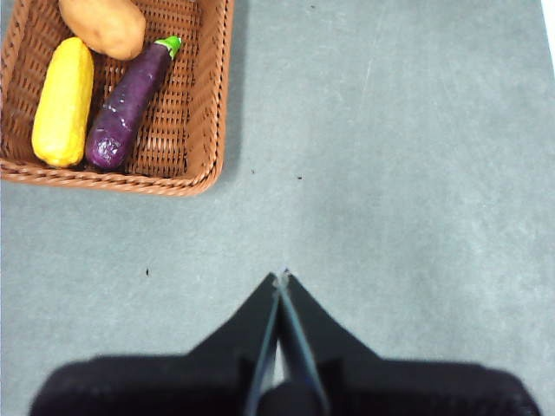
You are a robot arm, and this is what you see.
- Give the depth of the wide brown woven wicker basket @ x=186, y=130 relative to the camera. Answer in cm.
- Around 42 cm.
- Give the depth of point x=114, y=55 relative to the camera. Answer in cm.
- Around 38 cm.
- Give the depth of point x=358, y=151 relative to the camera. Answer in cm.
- Around 47 cm.
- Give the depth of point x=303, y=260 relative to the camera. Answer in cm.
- Around 41 cm.
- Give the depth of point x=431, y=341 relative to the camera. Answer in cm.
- Around 42 cm.
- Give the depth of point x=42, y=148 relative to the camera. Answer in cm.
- Around 33 cm.
